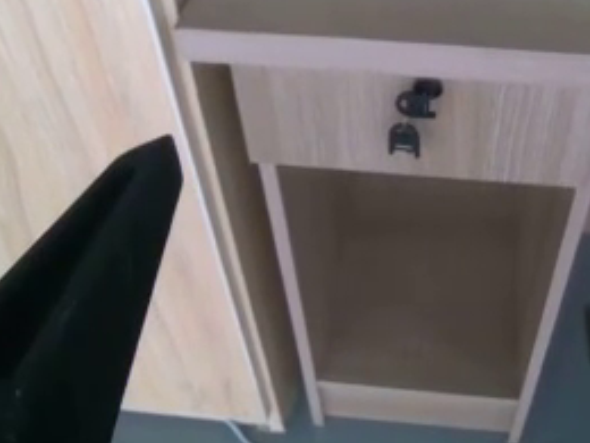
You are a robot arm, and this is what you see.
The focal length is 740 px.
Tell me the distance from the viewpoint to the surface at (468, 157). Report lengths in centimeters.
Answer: The camera is 59.7cm from the surface at (468, 157).
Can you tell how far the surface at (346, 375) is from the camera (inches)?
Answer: About 39.1in from the camera.
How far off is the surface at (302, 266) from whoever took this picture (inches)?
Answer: Approximately 32.2in.
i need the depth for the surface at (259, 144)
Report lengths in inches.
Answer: Depth: 24.6in.
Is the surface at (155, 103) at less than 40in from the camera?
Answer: yes
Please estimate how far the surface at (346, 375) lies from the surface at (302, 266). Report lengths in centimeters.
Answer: ~24.0cm
